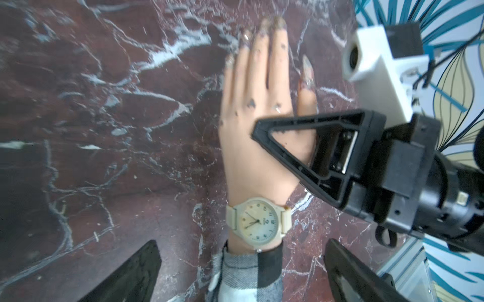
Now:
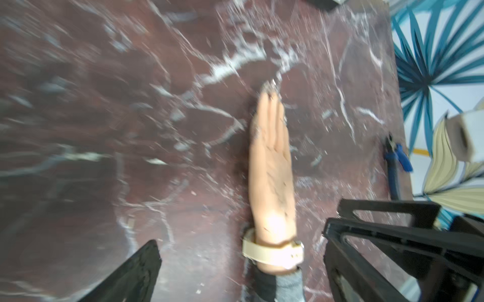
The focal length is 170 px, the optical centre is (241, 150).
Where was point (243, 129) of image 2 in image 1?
[188, 112]
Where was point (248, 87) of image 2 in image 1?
[192, 72]
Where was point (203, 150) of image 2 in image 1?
[143, 134]
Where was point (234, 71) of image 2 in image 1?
[176, 56]
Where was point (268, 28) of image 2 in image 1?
[212, 14]
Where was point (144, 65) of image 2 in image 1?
[72, 55]
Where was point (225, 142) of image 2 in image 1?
[169, 125]
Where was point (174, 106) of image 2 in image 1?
[109, 93]
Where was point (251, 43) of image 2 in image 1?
[194, 30]
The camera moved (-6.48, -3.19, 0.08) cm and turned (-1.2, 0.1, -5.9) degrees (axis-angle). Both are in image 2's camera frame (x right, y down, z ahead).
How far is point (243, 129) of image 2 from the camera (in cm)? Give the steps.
Match in image 1: (188, 112)
Lens distortion: small
Without the rotation = (188, 112) rotated by (1.2, -0.1, 5.9) degrees = (192, 103)
Parallax in x = 192 - 243 = -51 px
Pixels from centre = 192 - 241 = -49 px
Depth = (focal length * move right - pixels from centre * move ahead) / parallax = (170 * (-6.48) - (-49) * 0.08) / (-51) = (-1101.6 - (-3.92)) / (-51) = -1097.68 / (-51) = 21.5 cm
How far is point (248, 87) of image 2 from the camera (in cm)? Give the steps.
Match in image 1: (192, 72)
Lens distortion: small
Without the rotation = (192, 72) rotated by (1.2, -0.1, 5.9) degrees = (200, 63)
Parallax in x = 200 - 248 = -48 px
Pixels from centre = 200 - 241 = -41 px
Depth = (focal length * move right - pixels from centre * move ahead) / parallax = (170 * (-6.48) - (-41) * 0.08) / (-48) = (-1101.6 - (-3.28)) / (-48) = -1098.32 / (-48) = 22.9 cm
